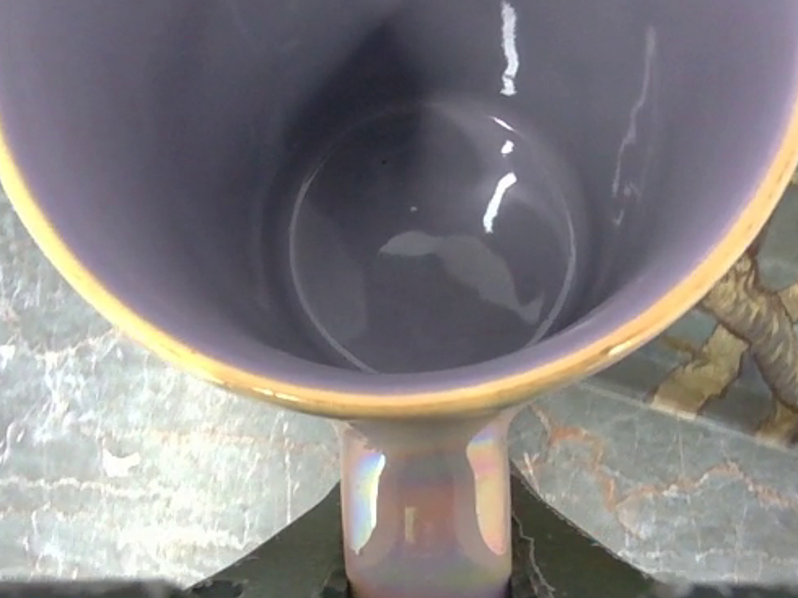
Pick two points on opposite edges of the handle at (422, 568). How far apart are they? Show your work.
Physical span ~ 2.0 cm
Edge pixels: (347, 571), (510, 565)
Apparent span = sqrt((510 - 347)**2 + (571 - 565)**2) = 163 px
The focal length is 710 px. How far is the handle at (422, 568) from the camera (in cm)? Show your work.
Distance from the camera = focal length * physical span / apparent span = 710 * 2.0 / 163 = 8.7 cm
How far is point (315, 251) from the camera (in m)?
0.159
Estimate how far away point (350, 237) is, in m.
0.161
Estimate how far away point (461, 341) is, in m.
0.161
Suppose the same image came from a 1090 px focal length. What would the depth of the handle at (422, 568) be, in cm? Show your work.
Distance from the camera = focal length * physical span / apparent span = 1090 * 2.0 / 163 = 13.4 cm
